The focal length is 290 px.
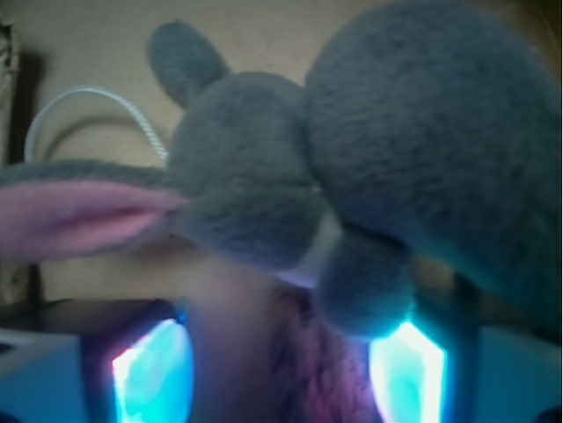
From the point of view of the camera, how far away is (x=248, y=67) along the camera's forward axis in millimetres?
65

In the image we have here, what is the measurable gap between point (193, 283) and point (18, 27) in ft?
0.240

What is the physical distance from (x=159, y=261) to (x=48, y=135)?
3.7 cm

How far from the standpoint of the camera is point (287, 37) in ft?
0.218

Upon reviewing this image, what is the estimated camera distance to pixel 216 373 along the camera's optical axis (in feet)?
0.198

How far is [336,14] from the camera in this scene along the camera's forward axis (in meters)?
0.068

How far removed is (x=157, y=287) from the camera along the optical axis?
6.0 centimetres

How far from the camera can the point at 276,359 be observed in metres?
0.061

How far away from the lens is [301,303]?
0.202 ft

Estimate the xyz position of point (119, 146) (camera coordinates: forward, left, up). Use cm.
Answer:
(6.1, 3.2, 1.5)

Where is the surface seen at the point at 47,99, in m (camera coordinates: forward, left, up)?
(0.060, 0.049, 0.026)

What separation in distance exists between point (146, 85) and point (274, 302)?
55 millimetres

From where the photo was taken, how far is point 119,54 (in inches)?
2.45

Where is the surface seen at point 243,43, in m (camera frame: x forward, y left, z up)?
(0.065, 0.006, 0.040)

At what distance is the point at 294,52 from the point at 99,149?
0.160ft

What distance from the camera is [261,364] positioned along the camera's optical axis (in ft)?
0.201
